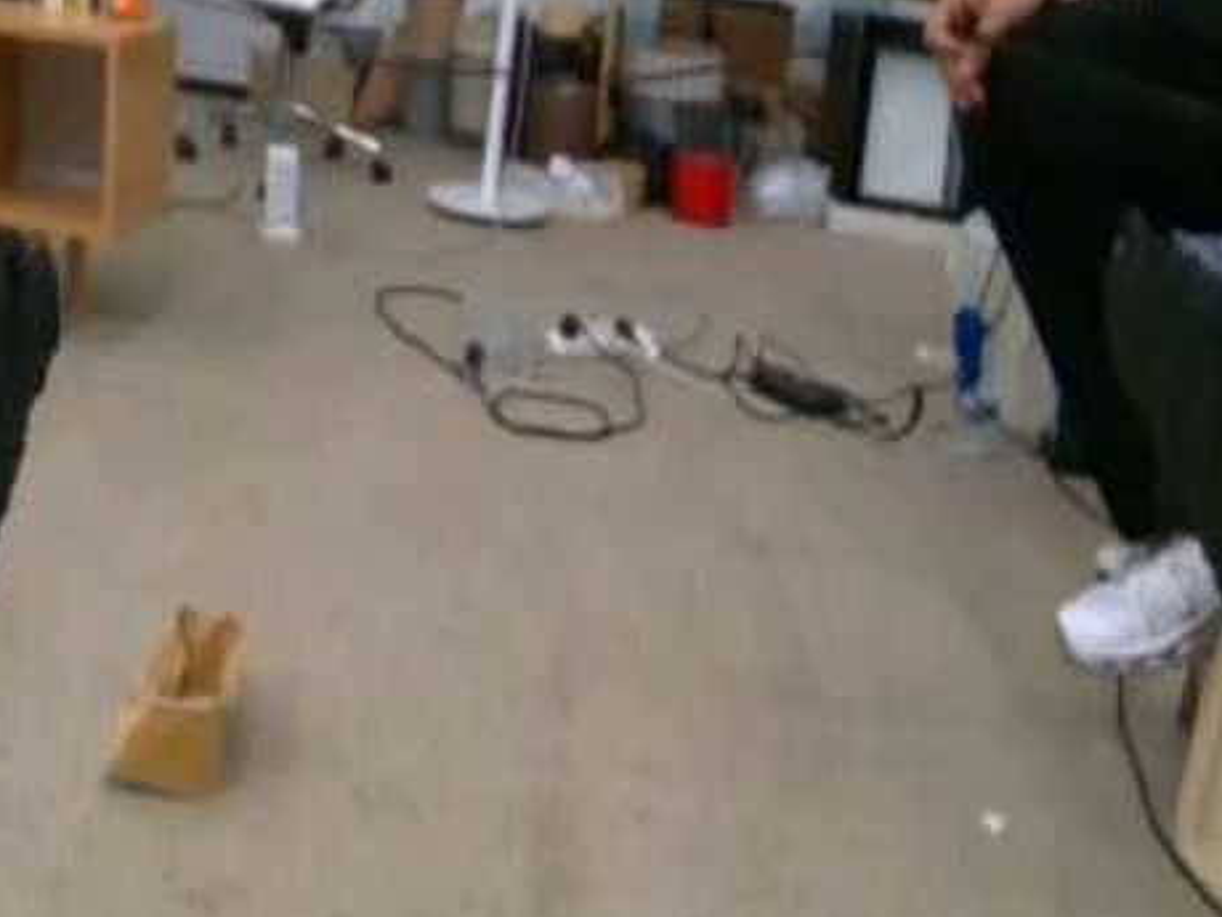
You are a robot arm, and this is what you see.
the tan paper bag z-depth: 105.6 centimetres
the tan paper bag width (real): 8.5 centimetres
